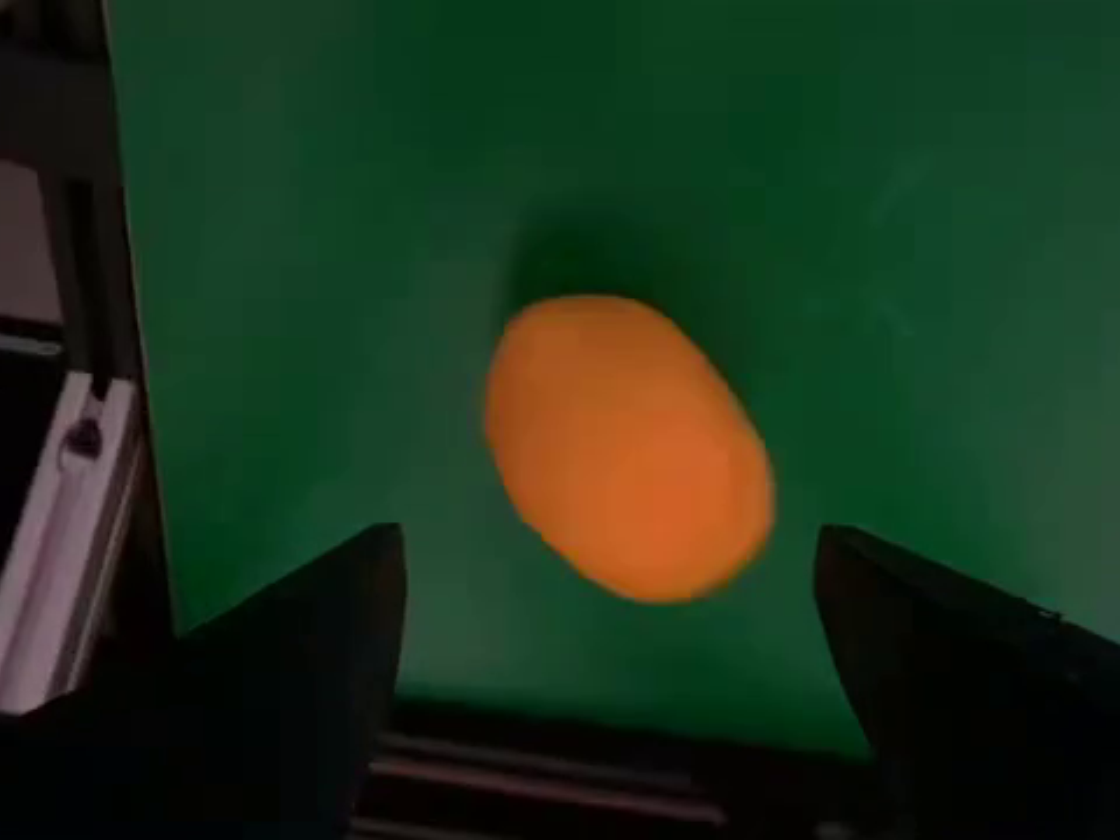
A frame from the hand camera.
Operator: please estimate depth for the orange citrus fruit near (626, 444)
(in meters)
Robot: Roughly 0.147 meters.
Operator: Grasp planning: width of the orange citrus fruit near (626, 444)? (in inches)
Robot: My estimate is 2.0 inches.
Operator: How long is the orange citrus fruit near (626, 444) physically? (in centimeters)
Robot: 7.4 centimeters end to end.
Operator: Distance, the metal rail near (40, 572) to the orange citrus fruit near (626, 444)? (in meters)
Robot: Approximately 0.173 meters.
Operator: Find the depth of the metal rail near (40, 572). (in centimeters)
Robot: It's 21.0 centimeters away.
